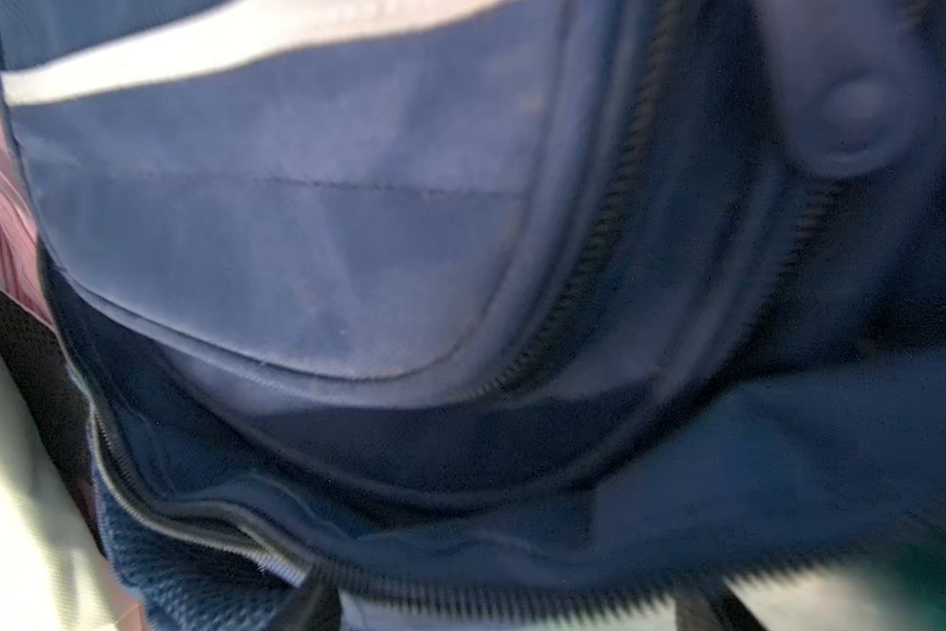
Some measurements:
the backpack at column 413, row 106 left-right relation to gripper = left
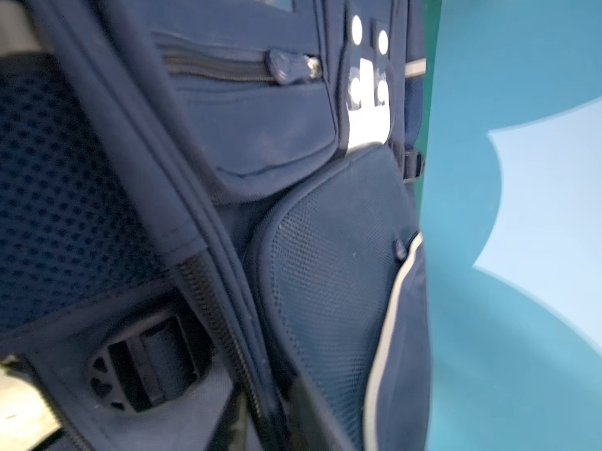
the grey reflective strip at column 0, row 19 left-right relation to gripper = left
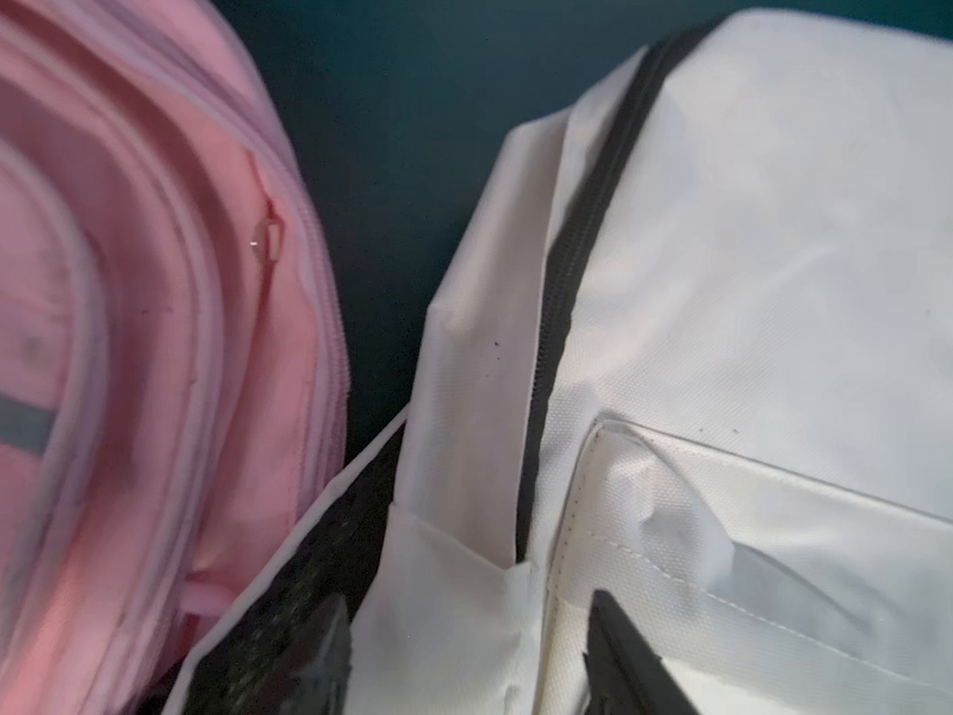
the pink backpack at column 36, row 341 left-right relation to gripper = left
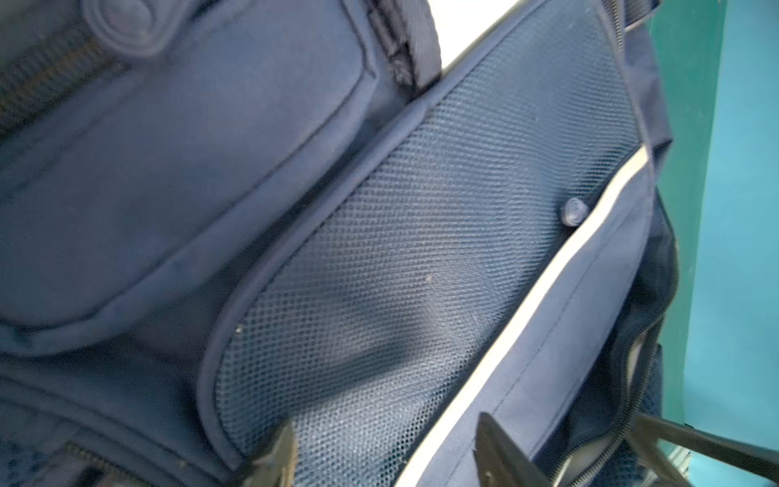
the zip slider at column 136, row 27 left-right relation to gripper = left
